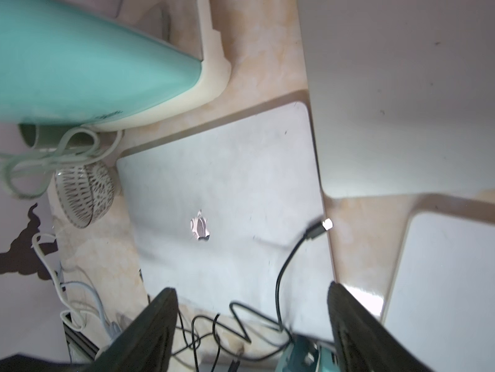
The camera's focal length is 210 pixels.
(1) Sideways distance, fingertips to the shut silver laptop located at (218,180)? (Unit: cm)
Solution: Around 4 centimetres left.
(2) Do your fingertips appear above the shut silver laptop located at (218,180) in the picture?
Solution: No.
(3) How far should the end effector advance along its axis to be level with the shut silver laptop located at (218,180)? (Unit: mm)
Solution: 146 millimetres in the pointing direction.
